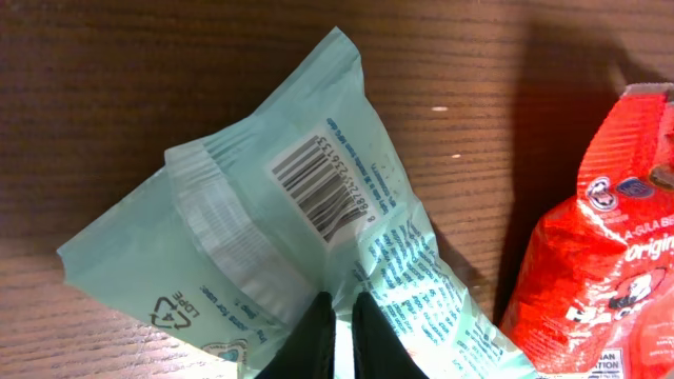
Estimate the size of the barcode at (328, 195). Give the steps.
Physical size ≈ 2.7 cm
Edges: (295, 150), (349, 223)
Size in the image = √((349 − 295)² + (223 − 150)²) = 91 px
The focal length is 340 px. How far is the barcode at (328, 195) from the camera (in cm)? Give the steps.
Distance = focal length × physical size / size in the image = 340 × 2.7 / 91 = 10.1 cm
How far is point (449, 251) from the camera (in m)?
0.13
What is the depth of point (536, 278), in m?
0.12
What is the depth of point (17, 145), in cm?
7.6
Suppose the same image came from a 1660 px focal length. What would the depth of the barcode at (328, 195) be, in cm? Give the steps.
Distance = focal length × physical size / size in the image = 1660 × 2.7 / 91 = 49.3 cm
